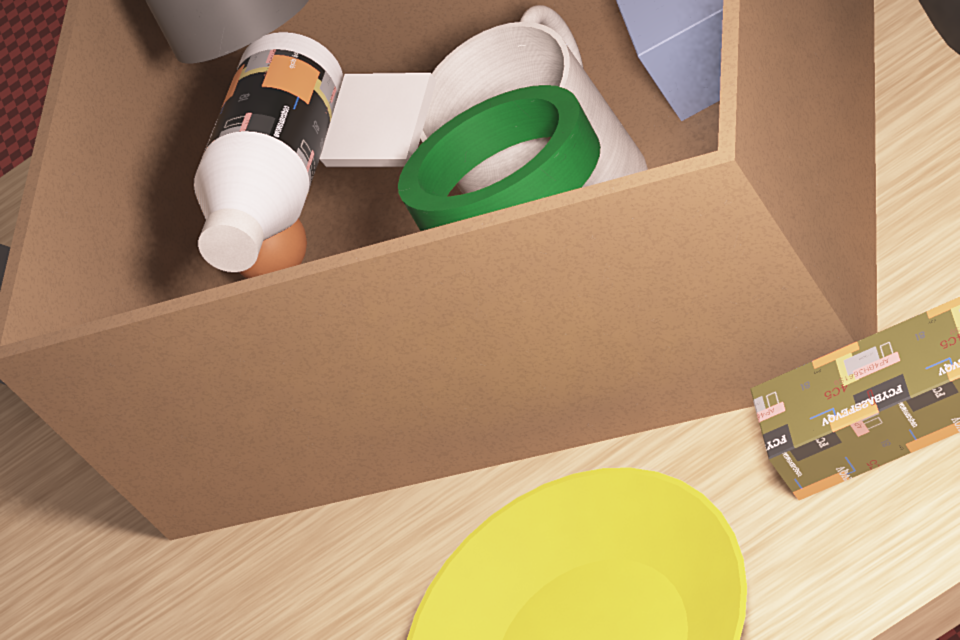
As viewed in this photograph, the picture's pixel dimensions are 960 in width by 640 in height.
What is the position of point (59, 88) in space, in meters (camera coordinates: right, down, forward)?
(-0.222, -0.122, 1.467)

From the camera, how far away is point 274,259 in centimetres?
152.4

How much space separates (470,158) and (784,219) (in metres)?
0.199

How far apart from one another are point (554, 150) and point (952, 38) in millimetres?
232

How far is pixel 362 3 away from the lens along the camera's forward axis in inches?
61.45

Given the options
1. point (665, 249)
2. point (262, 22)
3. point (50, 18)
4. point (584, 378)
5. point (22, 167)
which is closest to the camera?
point (665, 249)

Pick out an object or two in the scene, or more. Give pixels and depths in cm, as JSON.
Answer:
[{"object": "tile", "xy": [378, 119], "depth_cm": 142.8}]

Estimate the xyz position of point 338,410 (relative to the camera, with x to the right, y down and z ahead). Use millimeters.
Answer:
(-70, 45, 1370)

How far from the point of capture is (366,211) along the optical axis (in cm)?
155.3

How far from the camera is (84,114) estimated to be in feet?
4.868

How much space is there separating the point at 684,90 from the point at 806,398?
0.244 m

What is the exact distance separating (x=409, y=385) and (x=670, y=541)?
0.151 m

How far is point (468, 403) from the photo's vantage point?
1.357 meters

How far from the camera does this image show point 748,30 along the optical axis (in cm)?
125.7

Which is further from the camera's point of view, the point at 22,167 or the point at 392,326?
the point at 22,167

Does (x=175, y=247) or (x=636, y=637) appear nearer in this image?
(x=636, y=637)

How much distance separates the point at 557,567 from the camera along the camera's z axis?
1332 mm

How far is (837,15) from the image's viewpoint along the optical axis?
1.394 meters
